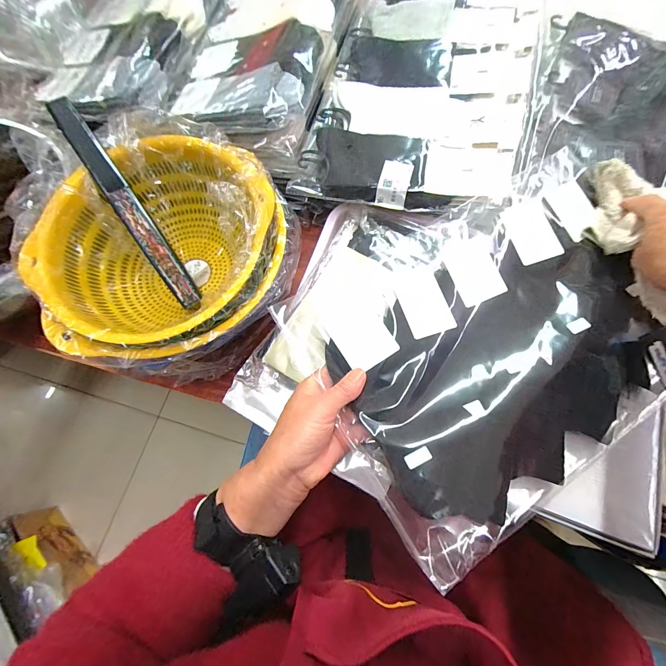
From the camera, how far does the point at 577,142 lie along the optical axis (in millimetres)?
412

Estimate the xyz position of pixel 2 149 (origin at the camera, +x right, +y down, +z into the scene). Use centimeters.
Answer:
(-48.2, -26.8, 47.1)

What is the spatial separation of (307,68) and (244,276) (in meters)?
0.30

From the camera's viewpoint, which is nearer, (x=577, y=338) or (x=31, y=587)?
(x=577, y=338)

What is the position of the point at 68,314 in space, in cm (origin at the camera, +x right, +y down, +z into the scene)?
(-27.0, -1.9, 33.0)

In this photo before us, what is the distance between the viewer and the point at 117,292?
1.376 feet

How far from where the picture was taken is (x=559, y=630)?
0.36 m

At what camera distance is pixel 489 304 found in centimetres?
33.1

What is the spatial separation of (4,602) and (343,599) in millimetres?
887

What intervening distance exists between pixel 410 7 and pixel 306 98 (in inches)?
9.27

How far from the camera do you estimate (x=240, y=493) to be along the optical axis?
257mm

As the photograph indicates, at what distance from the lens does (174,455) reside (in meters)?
0.93

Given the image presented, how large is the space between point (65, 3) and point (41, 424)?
1023 mm

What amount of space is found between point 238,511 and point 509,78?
60.0 centimetres

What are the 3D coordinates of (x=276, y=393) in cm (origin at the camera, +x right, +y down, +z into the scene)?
(-6.3, 6.8, 35.9)

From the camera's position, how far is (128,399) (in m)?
0.94

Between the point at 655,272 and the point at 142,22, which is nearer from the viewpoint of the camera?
the point at 655,272

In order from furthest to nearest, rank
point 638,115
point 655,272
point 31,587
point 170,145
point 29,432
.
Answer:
point 29,432, point 31,587, point 638,115, point 170,145, point 655,272

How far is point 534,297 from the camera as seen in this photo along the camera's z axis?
1.086ft

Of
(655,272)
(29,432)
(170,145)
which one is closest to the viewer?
(655,272)

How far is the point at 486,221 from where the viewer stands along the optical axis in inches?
14.43

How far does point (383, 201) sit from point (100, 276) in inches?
14.60

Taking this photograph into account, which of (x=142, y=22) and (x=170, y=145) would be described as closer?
(x=170, y=145)
